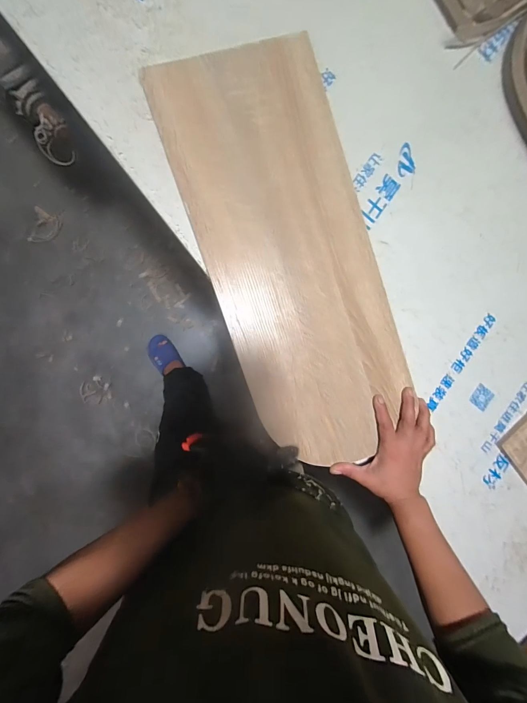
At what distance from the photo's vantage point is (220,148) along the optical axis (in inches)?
16.16

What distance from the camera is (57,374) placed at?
1.14 m

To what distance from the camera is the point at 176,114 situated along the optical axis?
401mm

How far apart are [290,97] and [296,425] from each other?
45.3 centimetres

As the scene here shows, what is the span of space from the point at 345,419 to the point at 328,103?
0.45 metres

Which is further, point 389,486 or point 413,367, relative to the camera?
point 413,367

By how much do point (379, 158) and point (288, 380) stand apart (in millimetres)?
352

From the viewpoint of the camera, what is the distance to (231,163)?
0.41 m

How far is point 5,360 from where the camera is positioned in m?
1.11

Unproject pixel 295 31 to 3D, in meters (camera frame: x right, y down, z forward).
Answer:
(0.045, -0.447, 0.428)

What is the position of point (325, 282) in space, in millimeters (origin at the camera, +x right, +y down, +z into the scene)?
(88, -98, 436)

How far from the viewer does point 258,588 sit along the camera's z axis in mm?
211

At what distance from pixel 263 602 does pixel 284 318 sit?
31.5cm

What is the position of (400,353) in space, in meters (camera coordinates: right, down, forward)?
(0.205, 0.003, 0.458)

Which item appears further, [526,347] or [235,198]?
[526,347]

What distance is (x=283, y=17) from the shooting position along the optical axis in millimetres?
424

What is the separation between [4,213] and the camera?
42.82 inches

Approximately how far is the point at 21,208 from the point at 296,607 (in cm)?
143.6

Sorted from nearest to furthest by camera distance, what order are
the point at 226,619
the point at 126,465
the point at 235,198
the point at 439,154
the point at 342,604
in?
the point at 226,619, the point at 342,604, the point at 235,198, the point at 439,154, the point at 126,465

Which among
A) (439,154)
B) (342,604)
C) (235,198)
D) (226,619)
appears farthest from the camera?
(439,154)

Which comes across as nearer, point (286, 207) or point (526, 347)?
point (286, 207)

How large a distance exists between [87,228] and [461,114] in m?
1.18

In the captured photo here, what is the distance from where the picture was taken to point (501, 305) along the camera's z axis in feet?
1.61
